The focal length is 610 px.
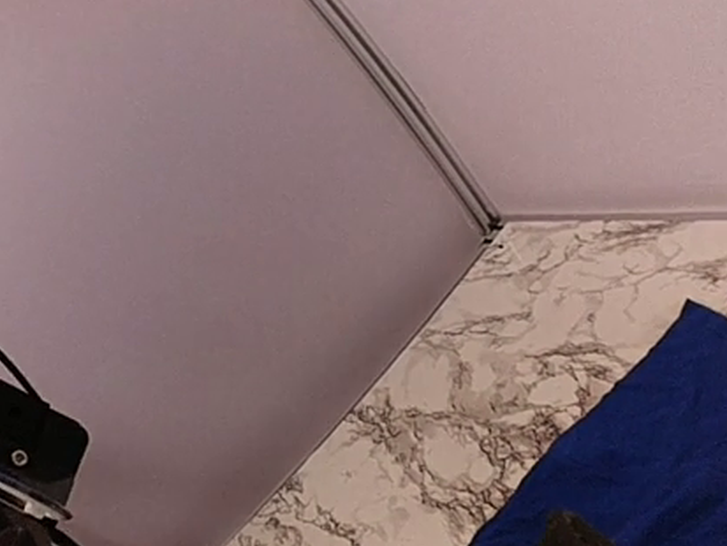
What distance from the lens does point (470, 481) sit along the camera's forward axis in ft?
1.788

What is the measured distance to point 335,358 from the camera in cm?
84.0

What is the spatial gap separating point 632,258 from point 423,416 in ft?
0.955

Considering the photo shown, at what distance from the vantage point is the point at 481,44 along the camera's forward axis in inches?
27.11

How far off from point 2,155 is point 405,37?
536 millimetres

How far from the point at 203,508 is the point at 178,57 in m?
0.592

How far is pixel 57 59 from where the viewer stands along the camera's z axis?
0.635 m

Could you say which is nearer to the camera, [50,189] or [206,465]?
[50,189]

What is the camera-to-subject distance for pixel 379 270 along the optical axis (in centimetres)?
87.0

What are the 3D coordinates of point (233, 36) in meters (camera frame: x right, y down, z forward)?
(-0.166, -0.313, 0.746)

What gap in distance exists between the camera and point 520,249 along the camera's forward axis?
0.798 metres

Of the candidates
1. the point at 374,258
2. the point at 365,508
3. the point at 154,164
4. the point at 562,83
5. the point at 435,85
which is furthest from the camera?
the point at 374,258

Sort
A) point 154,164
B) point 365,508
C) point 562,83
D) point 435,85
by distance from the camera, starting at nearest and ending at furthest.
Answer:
point 365,508 < point 562,83 < point 154,164 < point 435,85

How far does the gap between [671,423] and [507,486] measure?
0.507 feet

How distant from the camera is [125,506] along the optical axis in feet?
2.296

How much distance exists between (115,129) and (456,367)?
1.626 ft

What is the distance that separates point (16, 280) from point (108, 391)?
0.577 feet

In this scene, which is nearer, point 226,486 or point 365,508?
point 365,508

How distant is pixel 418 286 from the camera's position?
0.905 metres

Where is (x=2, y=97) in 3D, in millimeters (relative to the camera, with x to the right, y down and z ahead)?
(-419, -208, 604)

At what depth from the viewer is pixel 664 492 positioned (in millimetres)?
394

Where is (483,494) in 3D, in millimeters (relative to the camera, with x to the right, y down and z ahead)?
(112, 199, 522)

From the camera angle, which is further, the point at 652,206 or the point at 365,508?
the point at 652,206
